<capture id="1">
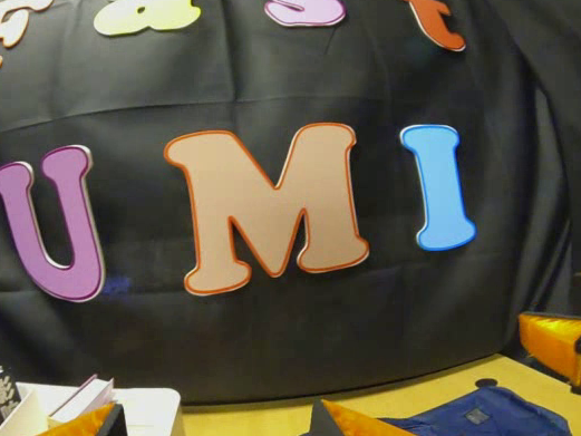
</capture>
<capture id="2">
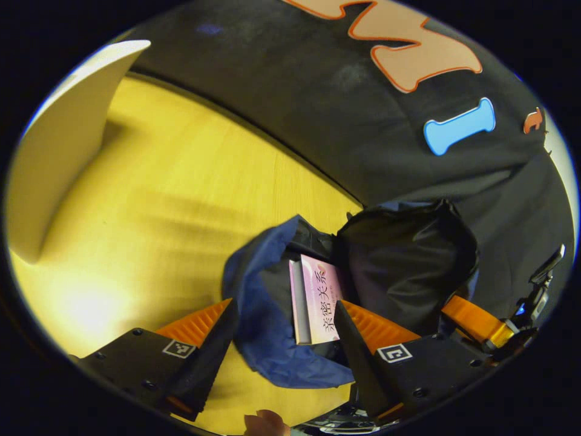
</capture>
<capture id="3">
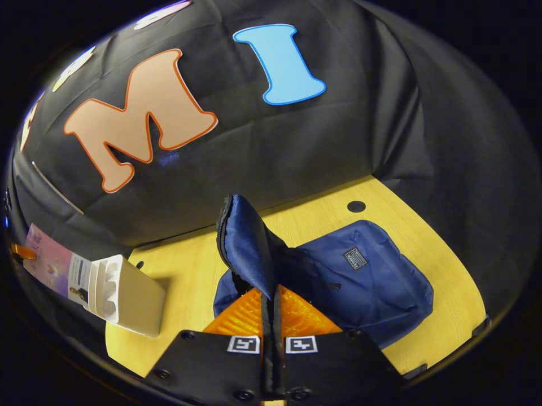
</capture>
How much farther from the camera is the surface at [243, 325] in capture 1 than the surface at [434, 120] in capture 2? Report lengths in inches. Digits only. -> 13.5
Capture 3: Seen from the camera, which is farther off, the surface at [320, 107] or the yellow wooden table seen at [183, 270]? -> yellow wooden table seen at [183, 270]
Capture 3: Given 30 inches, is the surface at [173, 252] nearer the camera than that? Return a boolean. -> True
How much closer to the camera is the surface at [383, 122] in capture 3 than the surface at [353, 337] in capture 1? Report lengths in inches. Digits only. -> 12.2
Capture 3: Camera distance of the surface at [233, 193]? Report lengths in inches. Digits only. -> 17.5
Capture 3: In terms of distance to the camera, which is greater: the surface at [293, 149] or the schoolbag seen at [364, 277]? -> surface at [293, 149]
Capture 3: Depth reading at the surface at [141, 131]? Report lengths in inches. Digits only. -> 10.8
